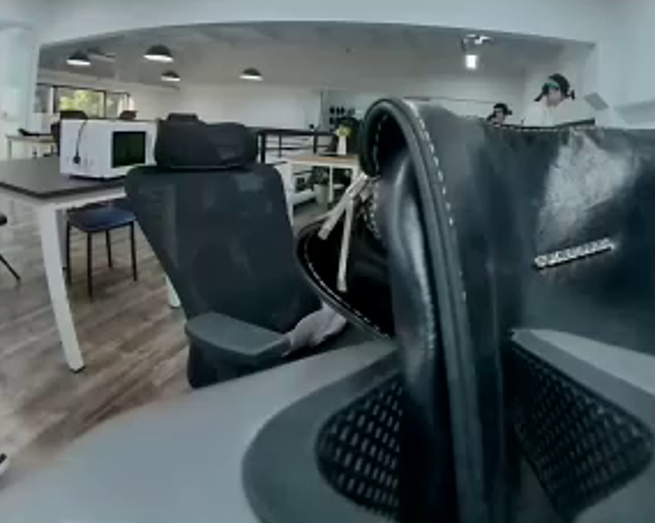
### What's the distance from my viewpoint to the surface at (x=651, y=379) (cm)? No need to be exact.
I'd say 6 cm.

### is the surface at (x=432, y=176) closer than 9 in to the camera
Yep.

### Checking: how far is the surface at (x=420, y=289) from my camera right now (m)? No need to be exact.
0.10 m, roughly.

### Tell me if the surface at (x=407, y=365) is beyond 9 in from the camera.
Nope.

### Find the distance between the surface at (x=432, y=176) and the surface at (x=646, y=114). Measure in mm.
About 3100 mm apart.

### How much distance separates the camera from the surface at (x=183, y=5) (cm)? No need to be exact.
Looks like 357 cm.

